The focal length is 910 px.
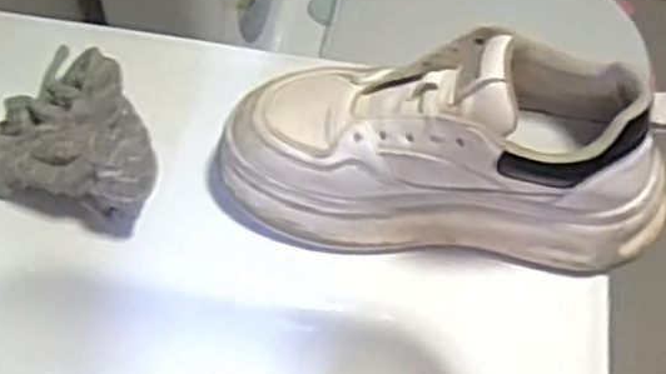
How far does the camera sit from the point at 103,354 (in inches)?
21.67

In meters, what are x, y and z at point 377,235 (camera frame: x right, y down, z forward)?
(0.026, 0.028, 0.526)

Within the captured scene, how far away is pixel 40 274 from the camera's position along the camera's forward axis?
0.54 m

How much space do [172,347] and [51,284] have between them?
0.263 feet

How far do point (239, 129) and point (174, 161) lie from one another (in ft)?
0.22

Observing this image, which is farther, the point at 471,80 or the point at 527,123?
the point at 527,123

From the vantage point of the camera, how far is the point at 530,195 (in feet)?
1.61

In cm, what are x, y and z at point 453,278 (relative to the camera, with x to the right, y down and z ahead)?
(7.2, 5.5, 54.1)

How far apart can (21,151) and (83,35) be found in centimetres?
12.2

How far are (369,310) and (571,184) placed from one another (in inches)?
5.70

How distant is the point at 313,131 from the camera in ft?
1.64

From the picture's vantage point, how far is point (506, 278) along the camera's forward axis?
21.27 inches

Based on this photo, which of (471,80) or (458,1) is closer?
(471,80)

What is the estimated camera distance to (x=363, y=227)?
1.715 ft

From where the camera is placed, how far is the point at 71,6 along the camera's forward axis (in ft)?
3.05

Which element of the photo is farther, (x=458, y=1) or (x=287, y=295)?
(x=458, y=1)

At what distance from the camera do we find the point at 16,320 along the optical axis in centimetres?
53.5

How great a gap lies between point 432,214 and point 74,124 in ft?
0.69

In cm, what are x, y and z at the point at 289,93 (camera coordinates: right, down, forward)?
(-2.4, -5.3, 51.6)

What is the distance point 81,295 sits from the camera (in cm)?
54.2

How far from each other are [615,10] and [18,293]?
94.7 cm

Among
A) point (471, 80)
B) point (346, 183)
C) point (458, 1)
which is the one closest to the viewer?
point (471, 80)

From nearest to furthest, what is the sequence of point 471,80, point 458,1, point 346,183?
point 471,80 → point 346,183 → point 458,1
